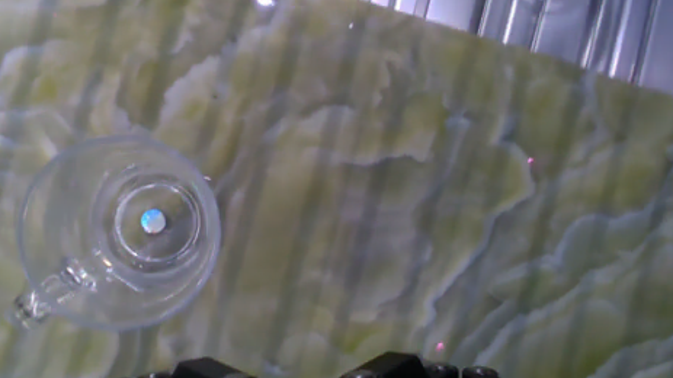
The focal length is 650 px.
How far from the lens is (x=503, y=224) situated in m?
0.462

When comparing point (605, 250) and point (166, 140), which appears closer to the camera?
point (166, 140)

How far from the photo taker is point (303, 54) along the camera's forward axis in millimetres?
444

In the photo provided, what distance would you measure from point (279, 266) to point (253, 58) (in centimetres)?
14.1

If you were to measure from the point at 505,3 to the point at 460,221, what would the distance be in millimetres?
157

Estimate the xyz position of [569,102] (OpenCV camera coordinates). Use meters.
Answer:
(0.164, -0.061, 0.470)

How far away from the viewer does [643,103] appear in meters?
0.478

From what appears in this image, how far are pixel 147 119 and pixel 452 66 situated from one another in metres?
0.212

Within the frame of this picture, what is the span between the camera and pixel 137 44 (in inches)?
16.89

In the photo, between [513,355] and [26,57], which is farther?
[513,355]

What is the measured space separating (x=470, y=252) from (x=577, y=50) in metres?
0.163

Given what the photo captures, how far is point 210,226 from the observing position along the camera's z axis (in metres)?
0.433

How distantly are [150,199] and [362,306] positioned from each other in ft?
0.521

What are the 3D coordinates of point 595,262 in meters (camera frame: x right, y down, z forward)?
(0.181, 0.051, 0.471)

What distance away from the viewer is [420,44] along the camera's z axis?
0.456 metres

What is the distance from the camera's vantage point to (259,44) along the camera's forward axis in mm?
440

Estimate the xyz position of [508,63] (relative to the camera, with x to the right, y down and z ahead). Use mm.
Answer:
(120, -88, 465)

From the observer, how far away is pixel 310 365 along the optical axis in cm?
44.1

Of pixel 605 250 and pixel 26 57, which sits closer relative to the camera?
pixel 26 57

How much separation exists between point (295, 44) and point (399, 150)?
0.101 metres

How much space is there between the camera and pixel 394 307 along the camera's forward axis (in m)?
0.449
